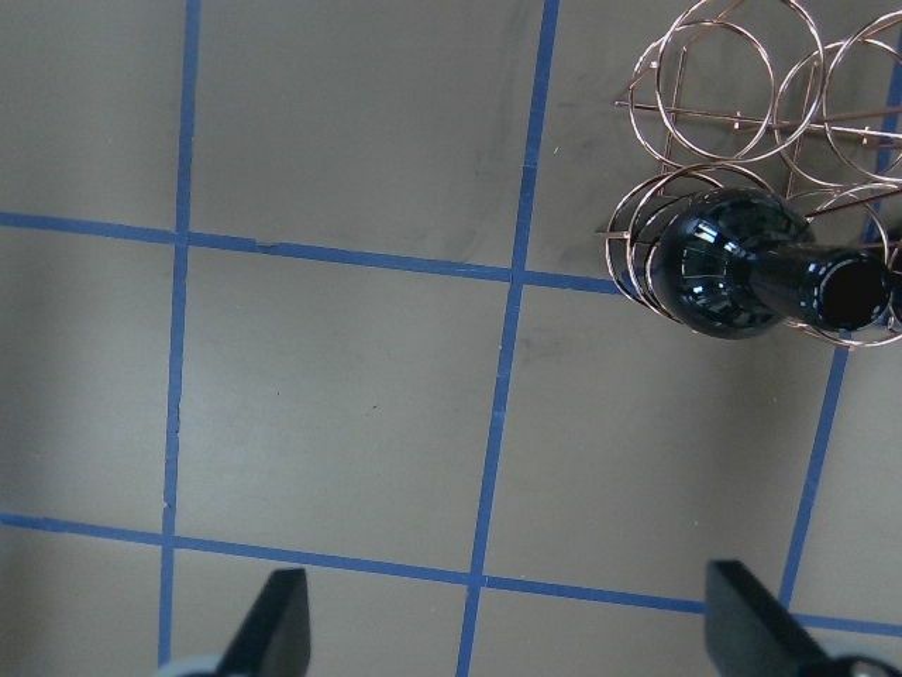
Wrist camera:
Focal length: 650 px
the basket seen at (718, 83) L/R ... right
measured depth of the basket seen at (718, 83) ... 44.1 centimeters
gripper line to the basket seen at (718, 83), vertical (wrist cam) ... up 20.4 centimeters
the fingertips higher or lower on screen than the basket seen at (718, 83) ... lower
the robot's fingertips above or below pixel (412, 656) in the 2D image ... above
